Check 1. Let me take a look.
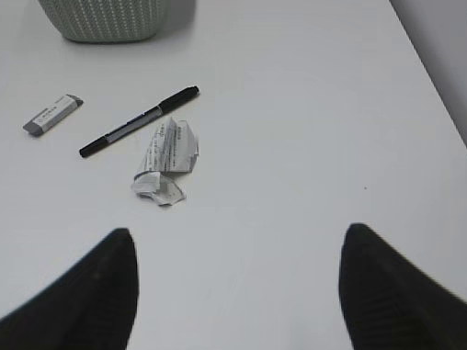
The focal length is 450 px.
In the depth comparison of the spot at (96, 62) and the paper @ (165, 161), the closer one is the paper @ (165, 161).
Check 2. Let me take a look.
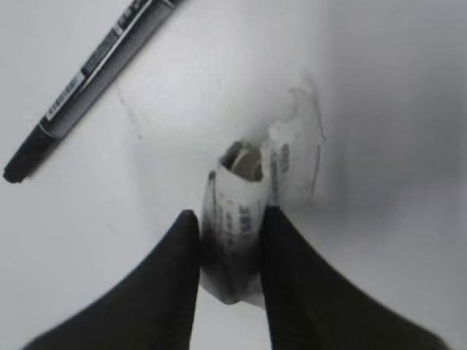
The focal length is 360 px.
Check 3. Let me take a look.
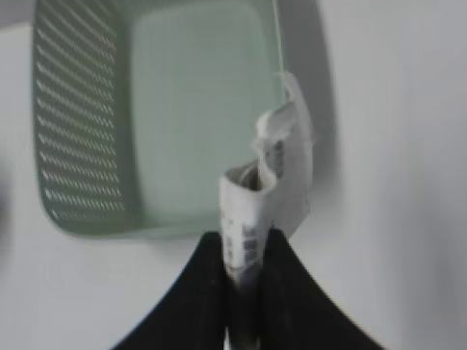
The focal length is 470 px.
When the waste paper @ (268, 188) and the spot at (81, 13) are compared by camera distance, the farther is the spot at (81, 13).
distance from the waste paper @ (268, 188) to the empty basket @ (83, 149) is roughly 24 cm
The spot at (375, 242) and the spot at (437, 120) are 9 cm apart.
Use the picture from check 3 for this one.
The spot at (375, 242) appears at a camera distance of 30 cm.
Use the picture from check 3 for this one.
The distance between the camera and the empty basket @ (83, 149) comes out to 32 cm.
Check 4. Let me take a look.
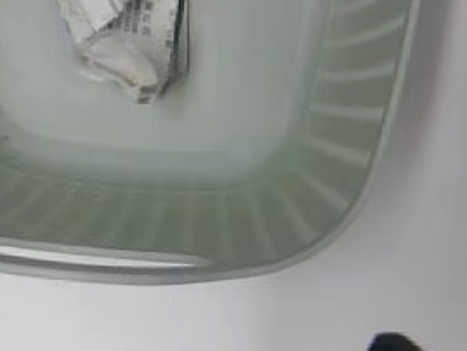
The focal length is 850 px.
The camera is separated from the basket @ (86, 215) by 26 cm.
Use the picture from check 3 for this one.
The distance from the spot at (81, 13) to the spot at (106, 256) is 17 cm.
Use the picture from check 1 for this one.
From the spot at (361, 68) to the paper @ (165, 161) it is 25 cm.
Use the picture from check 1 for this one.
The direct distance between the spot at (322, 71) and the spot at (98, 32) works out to 26 cm.
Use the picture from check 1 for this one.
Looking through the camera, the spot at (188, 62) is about 52 cm away.
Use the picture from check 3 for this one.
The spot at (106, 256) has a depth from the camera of 34 cm.
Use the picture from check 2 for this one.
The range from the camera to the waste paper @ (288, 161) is 11 cm.
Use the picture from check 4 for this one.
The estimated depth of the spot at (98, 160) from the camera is 30 cm.
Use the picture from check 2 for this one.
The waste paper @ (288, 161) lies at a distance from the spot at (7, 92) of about 10 cm.
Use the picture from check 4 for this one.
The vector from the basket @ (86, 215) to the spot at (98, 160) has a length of 4 cm.
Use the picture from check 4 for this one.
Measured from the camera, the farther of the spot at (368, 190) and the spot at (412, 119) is the spot at (412, 119).
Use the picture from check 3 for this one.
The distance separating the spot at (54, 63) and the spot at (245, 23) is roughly 13 cm.
